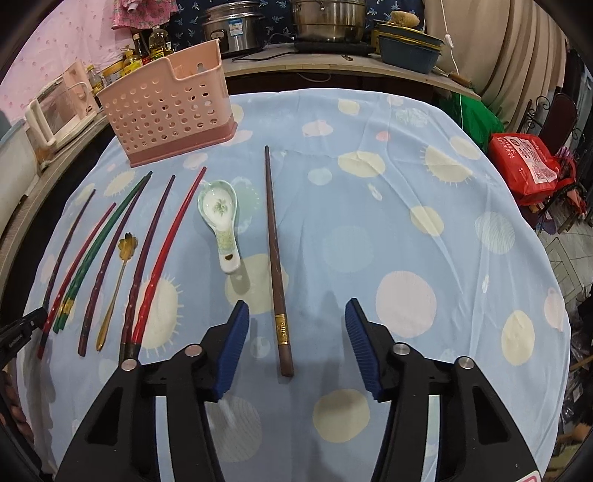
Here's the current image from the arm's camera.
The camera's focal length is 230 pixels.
| distance from camera to the spot at pixel (423,291) | 6 inches. |
| the spot at pixel (386,416) depth estimate | 4 inches. |
| line length the spot at pixel (186,195) to the spot at pixel (192,341) | 6 inches. |
| farther item, the spot at pixel (370,239) vs the spot at pixel (193,365) | The spot at pixel (370,239). |
| sensor-to-spot at pixel (284,81) distance | 22 inches. |
| the spot at pixel (186,195) depth from viewpoint | 9 inches. |
| the spot at pixel (192,341) distance from lens | 5 inches. |
| distance from the spot at pixel (370,239) to the spot at pixel (386,416) | 5 inches. |
